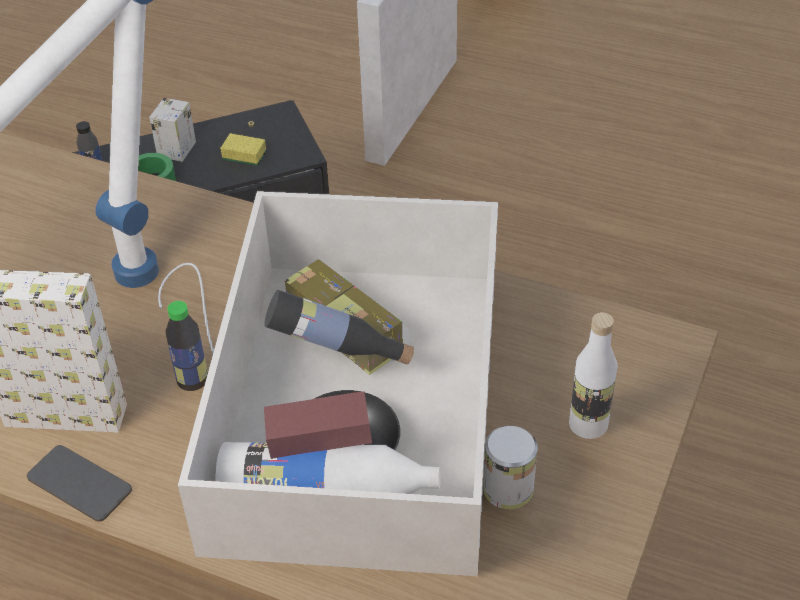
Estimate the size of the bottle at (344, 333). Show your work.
Actual span ≈ 23.7 cm
Edges: (268, 307), (412, 356)
Apparent span = sqrt((412 - 268)^2 + (356 - 307)^2) = 152 px
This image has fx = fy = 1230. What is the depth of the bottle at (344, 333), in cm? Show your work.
Distance = focal length * actual span / apparent span = 1230 * 23.7 / 152 = 191.8 cm
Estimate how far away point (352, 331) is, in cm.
186.1
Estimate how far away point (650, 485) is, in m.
1.815
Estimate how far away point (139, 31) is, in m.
1.876
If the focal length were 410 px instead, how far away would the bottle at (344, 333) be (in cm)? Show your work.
Distance = focal length * actual span / apparent span = 410 * 23.7 / 152 = 63.9 cm
